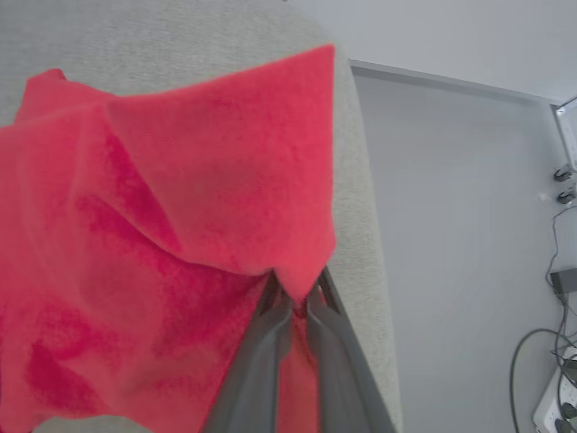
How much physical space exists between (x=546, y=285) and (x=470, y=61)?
607 mm

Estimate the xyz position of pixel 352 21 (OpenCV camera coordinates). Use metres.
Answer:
(0.132, -0.401, 0.605)

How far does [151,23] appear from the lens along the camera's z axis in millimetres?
273

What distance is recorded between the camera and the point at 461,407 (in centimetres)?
60.5

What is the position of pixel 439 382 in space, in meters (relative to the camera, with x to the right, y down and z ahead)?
(0.312, 0.344, 0.606)

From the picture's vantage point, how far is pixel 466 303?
67.2cm

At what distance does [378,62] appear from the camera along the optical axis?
0.720 metres

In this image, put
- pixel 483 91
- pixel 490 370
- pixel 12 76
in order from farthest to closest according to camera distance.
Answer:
pixel 483 91, pixel 490 370, pixel 12 76

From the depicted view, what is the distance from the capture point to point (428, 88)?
2.686ft

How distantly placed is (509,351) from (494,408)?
0.132 meters

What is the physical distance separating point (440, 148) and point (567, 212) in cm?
45.4

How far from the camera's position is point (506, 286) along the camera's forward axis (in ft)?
2.347

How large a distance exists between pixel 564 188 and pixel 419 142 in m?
0.509

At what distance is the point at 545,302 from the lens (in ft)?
2.419

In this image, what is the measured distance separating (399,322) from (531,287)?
0.406 metres

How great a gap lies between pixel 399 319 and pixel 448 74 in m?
0.643

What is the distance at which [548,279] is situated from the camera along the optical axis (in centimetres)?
75.7

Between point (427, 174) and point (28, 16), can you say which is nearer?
point (28, 16)

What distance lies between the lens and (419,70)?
30.03 inches

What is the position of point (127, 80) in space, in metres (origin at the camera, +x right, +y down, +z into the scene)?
(-0.132, -0.111, 0.241)

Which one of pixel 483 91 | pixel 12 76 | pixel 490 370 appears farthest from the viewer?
pixel 483 91

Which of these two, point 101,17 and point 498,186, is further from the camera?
point 498,186

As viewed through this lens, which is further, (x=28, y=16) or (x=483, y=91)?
(x=483, y=91)
